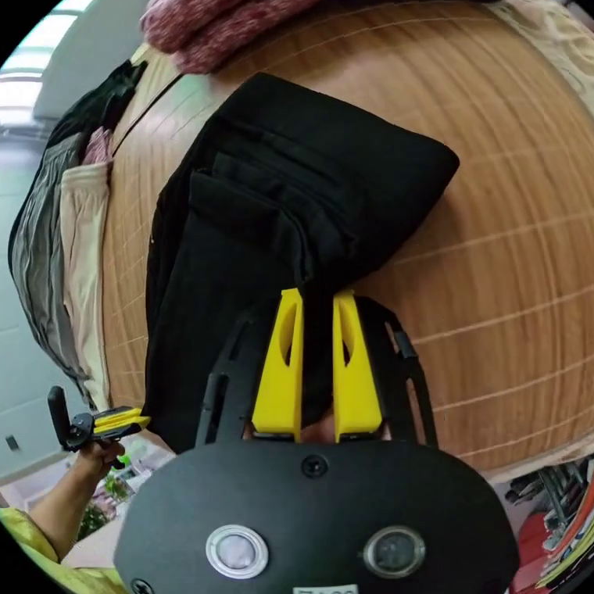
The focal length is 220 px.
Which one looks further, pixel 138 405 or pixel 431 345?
pixel 138 405

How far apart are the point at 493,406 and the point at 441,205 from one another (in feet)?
0.543

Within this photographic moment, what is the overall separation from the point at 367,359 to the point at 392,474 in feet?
0.141

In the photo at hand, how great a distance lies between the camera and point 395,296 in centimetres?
14.8

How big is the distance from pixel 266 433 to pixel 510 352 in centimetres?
17.8

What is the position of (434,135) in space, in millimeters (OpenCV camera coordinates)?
(102, -126, 119)

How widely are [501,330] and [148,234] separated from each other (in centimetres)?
42.0

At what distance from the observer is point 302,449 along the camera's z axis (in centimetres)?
4.7

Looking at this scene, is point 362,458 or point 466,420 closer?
point 362,458

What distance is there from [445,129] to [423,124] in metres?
0.018

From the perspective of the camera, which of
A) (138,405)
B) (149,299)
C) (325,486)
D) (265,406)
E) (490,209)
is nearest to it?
(325,486)

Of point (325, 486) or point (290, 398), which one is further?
point (290, 398)

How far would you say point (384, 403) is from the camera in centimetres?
6.1

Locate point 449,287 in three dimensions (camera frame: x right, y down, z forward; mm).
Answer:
(108, -7, 130)

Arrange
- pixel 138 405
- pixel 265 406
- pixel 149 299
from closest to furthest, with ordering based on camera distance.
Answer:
pixel 265 406 < pixel 149 299 < pixel 138 405

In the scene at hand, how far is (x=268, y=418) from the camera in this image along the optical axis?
0.061 m

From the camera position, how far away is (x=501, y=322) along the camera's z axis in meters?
0.114

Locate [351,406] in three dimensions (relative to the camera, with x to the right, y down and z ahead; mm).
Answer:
(17, 35, 63)

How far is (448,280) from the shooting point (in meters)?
0.130

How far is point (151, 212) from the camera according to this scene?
0.880 feet

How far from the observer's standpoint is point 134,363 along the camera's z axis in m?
0.334

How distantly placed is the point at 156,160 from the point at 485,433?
51.4cm

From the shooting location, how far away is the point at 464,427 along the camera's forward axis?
126mm
